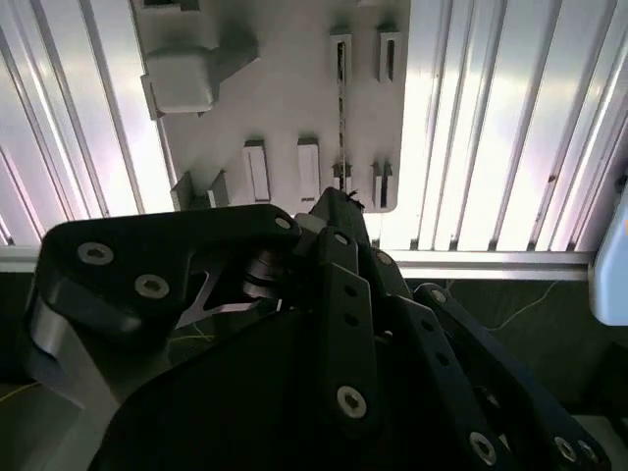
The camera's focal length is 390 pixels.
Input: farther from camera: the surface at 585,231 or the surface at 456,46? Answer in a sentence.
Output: The farther one is the surface at 585,231.
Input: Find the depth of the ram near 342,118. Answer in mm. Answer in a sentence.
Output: Its depth is about 322 mm.
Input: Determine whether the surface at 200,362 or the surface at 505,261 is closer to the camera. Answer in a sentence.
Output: The surface at 200,362 is closest.
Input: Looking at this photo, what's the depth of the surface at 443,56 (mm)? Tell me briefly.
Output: Close to 304 mm.
